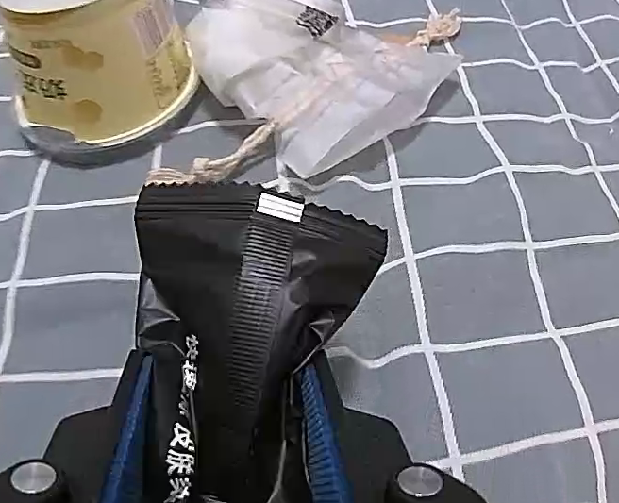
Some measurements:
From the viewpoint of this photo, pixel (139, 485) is 8.1 centimetres away.
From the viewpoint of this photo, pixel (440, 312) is 18.8 centimetres away.
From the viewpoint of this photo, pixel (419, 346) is 17.9 centimetres away.
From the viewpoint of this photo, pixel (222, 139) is 23.1 centimetres away.
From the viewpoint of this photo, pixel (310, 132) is 21.0 centimetres away.
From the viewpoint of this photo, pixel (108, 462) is 7.5 centimetres away.
